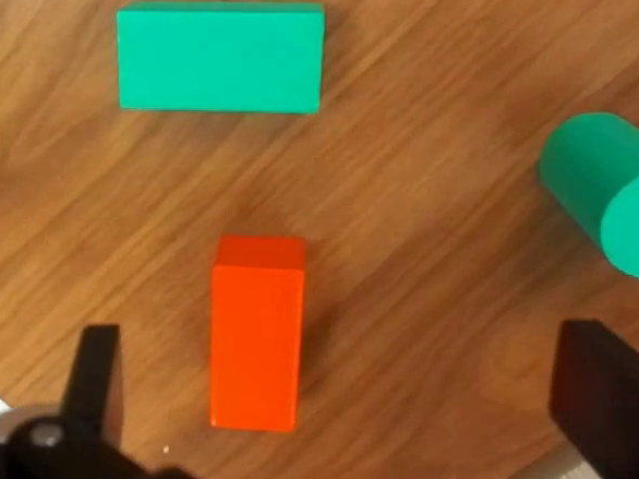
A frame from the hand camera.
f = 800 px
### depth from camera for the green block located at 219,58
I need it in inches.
9.6 in

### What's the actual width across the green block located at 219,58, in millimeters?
33 mm

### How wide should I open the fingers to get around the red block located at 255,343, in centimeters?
3.0 cm

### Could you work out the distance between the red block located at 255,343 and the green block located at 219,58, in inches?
3.7 in

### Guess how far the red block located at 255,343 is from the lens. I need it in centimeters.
27.1 cm

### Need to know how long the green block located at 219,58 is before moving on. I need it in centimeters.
6.3 cm

